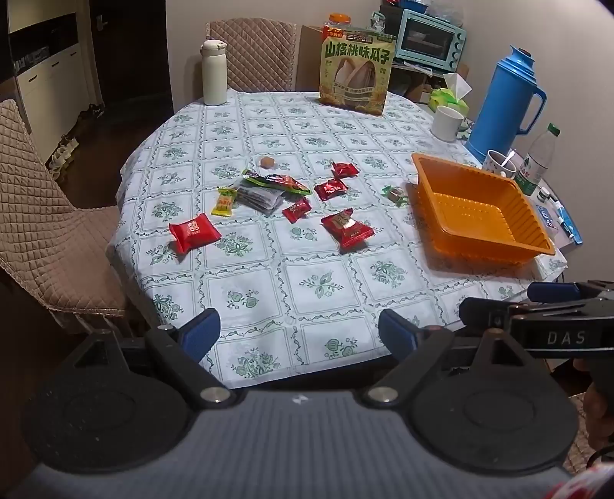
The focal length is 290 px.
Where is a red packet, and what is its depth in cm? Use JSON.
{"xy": [195, 233], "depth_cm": 37.0}
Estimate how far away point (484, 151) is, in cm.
64.1
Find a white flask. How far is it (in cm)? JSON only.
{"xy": [214, 49], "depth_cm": 58.6}
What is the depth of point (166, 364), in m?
0.07
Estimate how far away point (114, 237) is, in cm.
40.5
